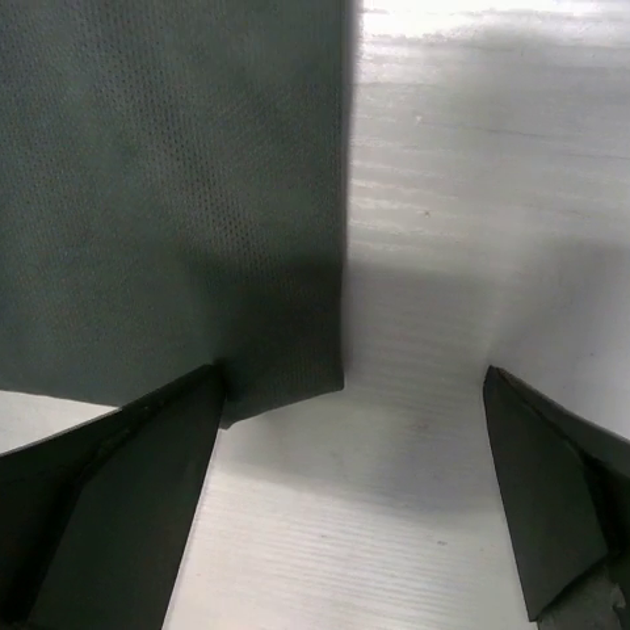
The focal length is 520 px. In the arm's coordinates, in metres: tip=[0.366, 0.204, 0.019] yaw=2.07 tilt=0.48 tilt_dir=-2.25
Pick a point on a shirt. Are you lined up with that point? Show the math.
Shirt: pixel (138, 184)
Where the gripper would land: (357, 369)
Offset right in the image ≈ -0.061 m
Offset up in the image ≈ 0.054 m
Image right, in the arm's axes = (cos(yaw), sin(yaw)) = (cos(2.07), sin(2.07)) = (-0.479, 0.878)
Image up, in the arm's axes = (-sin(yaw), cos(yaw)) = (-0.878, -0.479)
Move = offset right × image right + offset up × image up = -0.061 × (-0.479, 0.878) + 0.054 × (-0.878, -0.479) = (-0.018, -0.079) m
Goal = tip + move = (0.366, 0.204) + (-0.018, -0.079) = (0.348, 0.125) m
Distance to move = √((-0.018)² + (-0.079)²) = 0.081 m
Lined up (within 0.02 m)? 0.081 ≥ 0.02, so no
